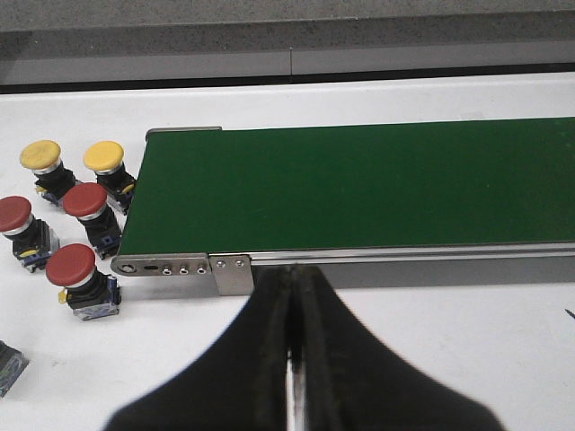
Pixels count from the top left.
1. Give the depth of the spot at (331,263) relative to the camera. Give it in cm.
About 37.6cm from the camera.
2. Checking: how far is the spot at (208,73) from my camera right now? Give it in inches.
It's 23.8in away.
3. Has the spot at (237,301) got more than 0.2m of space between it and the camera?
Yes
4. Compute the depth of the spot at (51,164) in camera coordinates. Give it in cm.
The spot at (51,164) sits about 43.6cm away.
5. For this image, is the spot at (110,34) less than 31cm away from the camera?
No
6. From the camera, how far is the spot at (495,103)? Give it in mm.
Depth: 574mm.
